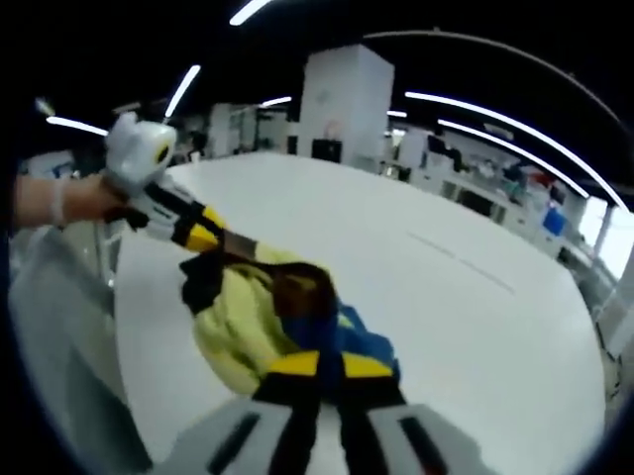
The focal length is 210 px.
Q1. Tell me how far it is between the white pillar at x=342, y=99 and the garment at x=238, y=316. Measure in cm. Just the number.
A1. 307.2

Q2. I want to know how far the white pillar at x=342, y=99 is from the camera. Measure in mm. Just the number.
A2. 2269

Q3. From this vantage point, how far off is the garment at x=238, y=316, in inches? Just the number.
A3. 6.2

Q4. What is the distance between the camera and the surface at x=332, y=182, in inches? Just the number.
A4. 32.0

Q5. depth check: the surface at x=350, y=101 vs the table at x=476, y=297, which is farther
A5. surface at x=350, y=101

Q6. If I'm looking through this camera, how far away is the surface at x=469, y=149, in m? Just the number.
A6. 4.276

